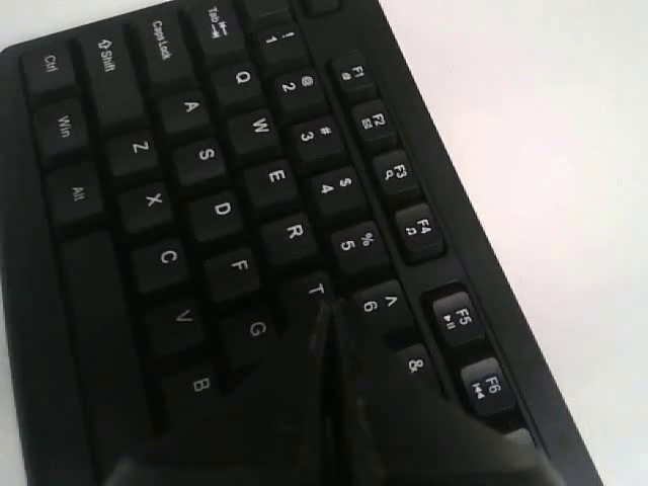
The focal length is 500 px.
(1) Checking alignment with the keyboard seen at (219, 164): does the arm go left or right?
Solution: Left
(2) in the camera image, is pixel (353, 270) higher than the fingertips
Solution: Yes
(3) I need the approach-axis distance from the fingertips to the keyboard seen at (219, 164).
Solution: 5.1 cm
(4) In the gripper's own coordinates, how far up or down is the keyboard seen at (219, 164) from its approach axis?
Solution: 3.6 cm up
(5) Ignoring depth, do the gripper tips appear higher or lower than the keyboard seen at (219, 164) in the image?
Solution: Lower
